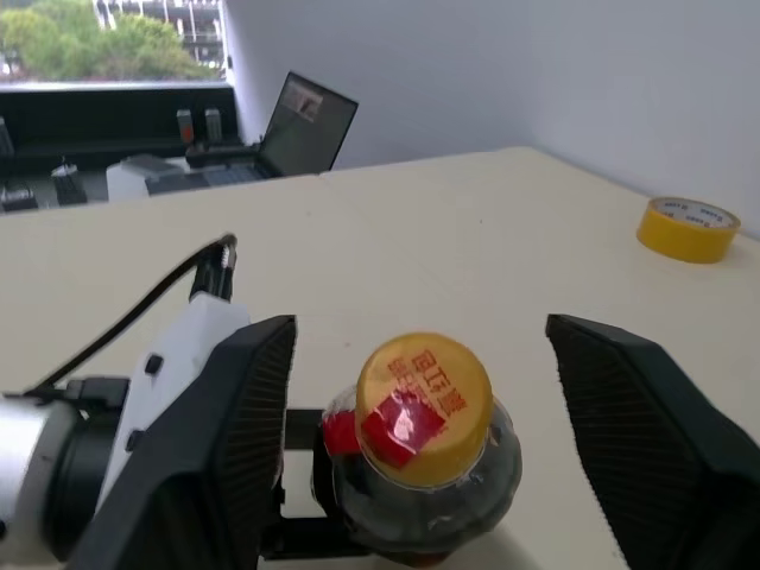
In this image, is the red label at 401,424 narrower than 3 cm?
A) Yes
B) No
Answer: A
Depth to the red label at 401,424, please.
A) 10 cm
B) 18 cm
Answer: A
